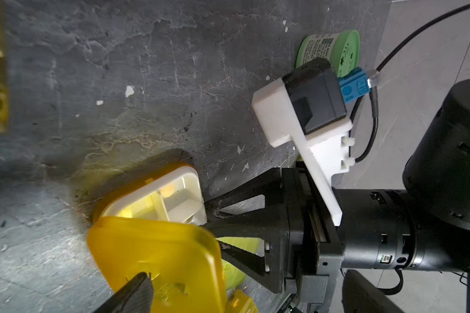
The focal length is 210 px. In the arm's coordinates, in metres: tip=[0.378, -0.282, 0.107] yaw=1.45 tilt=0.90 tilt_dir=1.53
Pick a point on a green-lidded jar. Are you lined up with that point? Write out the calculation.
Green-lidded jar: at (336, 47)
Where the gripper would land if lowered vertically: (225, 269)
Gap right in the picture ≈ 0.194 m
Gap up in the picture ≈ 0.107 m
Picture right, in the arm's axes = (cos(yaw), sin(yaw)) = (cos(1.45), sin(1.45)) = (0.121, 0.993)
Picture up, in the arm's axes = (-sin(yaw), cos(yaw)) = (-0.993, 0.121)
Move = gap right × picture right + gap up × picture up = 0.194 × (0.121, 0.993) + 0.107 × (-0.993, 0.121) = (-0.083, 0.206) m
Target = tip + move = (0.378, -0.282) + (-0.083, 0.206) = (0.295, -0.076) m
Distance to move = √((-0.083)² + 0.206²) = 0.222 m
Lined up (within 0.02 m)? 0.222 ≥ 0.02, so no
